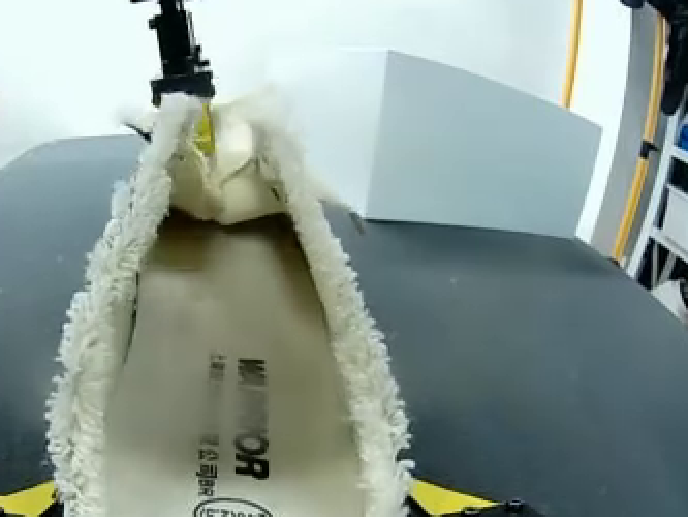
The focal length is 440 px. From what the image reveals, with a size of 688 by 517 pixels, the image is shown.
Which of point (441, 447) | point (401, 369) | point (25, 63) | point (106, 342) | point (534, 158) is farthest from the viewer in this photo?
point (25, 63)

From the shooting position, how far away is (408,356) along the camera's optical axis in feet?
0.643

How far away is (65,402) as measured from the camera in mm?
72

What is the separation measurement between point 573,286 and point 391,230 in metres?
0.163

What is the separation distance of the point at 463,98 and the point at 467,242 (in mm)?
123

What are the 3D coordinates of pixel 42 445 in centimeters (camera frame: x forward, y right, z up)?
(10.6, -9.5, -5.9)

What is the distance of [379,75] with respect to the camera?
0.323m

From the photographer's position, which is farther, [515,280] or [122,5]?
[122,5]

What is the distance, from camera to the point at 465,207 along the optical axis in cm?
39.8

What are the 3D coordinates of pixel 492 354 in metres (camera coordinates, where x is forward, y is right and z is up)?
(0.212, 0.078, -0.046)

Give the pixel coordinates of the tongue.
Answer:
(222,170)

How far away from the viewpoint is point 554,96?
59.75 inches

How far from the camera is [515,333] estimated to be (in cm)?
23.8

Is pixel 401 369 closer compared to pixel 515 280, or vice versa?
pixel 401 369

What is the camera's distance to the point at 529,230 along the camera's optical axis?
445 mm

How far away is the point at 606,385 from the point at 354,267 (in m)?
0.170

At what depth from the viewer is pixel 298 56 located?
1.624 ft

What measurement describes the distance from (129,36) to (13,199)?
102.0 centimetres
